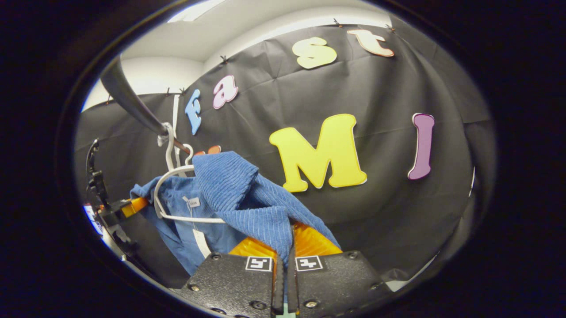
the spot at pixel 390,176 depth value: 0.413 m
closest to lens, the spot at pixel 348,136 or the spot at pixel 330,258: the spot at pixel 330,258
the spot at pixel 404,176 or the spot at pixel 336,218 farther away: the spot at pixel 336,218
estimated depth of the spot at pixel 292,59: 0.513 m
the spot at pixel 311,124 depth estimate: 0.518 m
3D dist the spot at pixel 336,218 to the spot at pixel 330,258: 0.532 m
